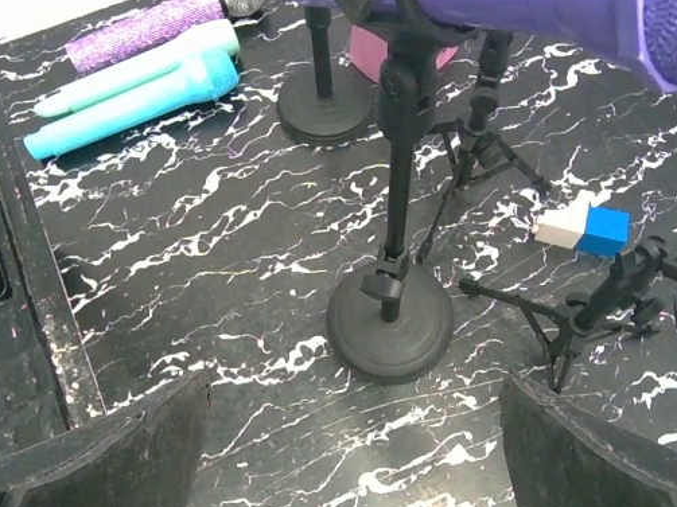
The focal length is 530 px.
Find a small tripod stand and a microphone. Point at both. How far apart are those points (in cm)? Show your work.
Small tripod stand: pixel (486, 141), depth ~ 46.2 cm
Microphone: pixel (205, 77), depth ~ 56.4 cm
Offset in the image plane ~ 29.6 cm
Depth offset = 56.4 - 46.2 = 10.2 cm
Total distance = sqrt(offset in the image plane**2 + depth offset**2) = sqrt(29.6**2 + 10.2**2) = 31.3 cm
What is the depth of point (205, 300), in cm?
50.5
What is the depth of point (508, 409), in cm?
14.0
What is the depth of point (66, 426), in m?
0.465
